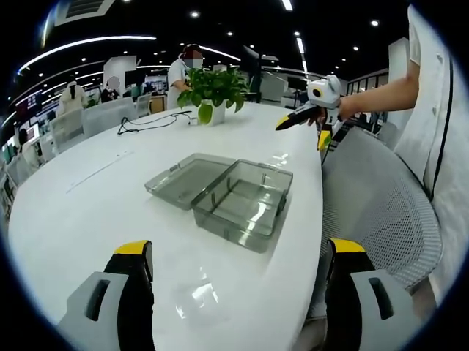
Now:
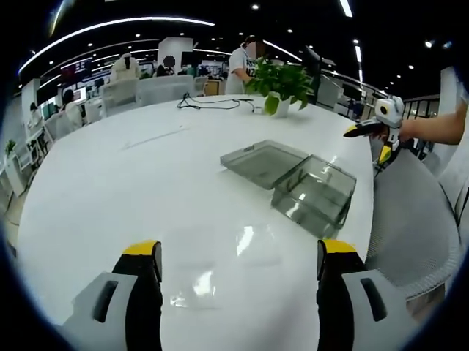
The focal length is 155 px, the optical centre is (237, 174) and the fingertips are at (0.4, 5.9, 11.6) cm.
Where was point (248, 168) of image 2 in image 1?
[172, 190]
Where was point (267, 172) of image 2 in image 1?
[187, 191]
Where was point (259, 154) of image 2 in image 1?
[188, 170]
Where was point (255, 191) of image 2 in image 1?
[179, 213]
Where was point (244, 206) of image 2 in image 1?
[170, 231]
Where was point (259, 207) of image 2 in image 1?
[184, 229]
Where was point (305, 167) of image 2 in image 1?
[234, 174]
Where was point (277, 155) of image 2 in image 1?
[206, 167]
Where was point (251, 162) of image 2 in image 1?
[178, 182]
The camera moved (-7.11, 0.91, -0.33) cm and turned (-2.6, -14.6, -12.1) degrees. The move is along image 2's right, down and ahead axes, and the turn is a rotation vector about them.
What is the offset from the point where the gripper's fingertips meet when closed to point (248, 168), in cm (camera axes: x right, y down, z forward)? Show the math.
Match in image 1: (172, 190)
Lens distortion: too large to triangulate
Depth by eye ≈ 27.6 cm
Right of the camera ≈ 1.8 cm
Down from the camera ≈ -1.2 cm
From the fingertips = (right, down, depth) - fingertips = (1.8, -1.2, 27.6) - (0.4, 5.9, 11.6) = (1.4, -7.1, 16.0) cm
Between the fingers? no
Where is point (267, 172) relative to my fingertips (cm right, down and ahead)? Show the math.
Match in image 1: (187, 191)
Lens distortion: small
Without the rotation = (187, 191) rotated by (2.6, 14.6, 12.1) degrees = (226, 177)
Disparity in x = 226 - 267 = -41 px
Pixels from centre = 226 - 237 = -11 px
Depth = (focal length · move right - pixels from centre · move ahead) / disparity = (155 · (-7.11) - (-11) · (-0.33)) / (-41) = (-1102.05 - 3.63) / (-41) = -1105.68 / (-41) = 27.0 cm
Right of the camera ≈ 5.2 cm
Down from the camera ≈ -0.5 cm
From the fingertips = (right, down, depth) - fingertips = (5.2, -0.5, 27.0) - (0.4, 5.9, 11.6) = (4.8, -6.4, 15.4) cm
Between the fingers? no
